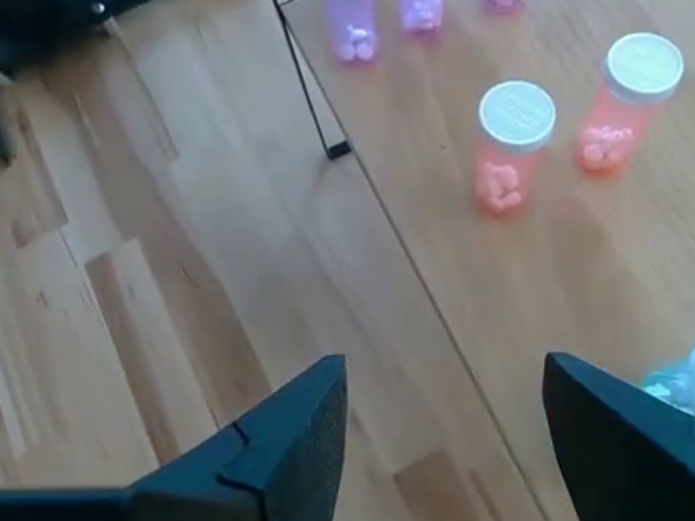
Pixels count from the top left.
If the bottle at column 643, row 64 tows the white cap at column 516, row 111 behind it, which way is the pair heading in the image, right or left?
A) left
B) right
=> B
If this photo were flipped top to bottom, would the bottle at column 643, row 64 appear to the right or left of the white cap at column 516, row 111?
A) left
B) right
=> B
